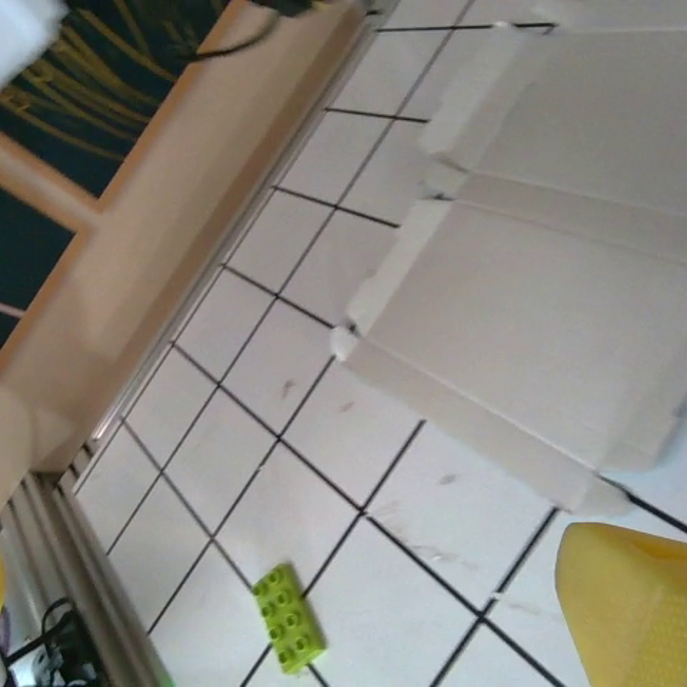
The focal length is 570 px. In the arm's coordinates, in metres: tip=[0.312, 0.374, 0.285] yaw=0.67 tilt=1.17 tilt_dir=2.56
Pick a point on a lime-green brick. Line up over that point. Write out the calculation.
Lime-green brick: pixel (296, 637)
Spot straight below the gripper: (618, 666)
Error right in the image ≈ -0.181 m
Error up in the image ≈ 0.028 m
Image right, in the arm's axes = (cos(yaw), sin(yaw)) = (cos(0.67), sin(0.67)) = (0.784, 0.621)
Image up, in the arm's axes = (-sin(yaw), cos(yaw)) = (-0.621, 0.784)
Move = error right * image right + error up * image up = -0.181 * (0.784, 0.621) + 0.028 * (-0.621, 0.784) = (-0.159, -0.090) m
New position = tip + move = (0.312, 0.374) + (-0.159, -0.090) = (0.153, 0.284) m
Length of the move = sqrt((-0.159)^2 + (-0.090)^2) = 0.183 m
Lined up before the move (within 0.02 m)? 0.183 >= 0.02, so no
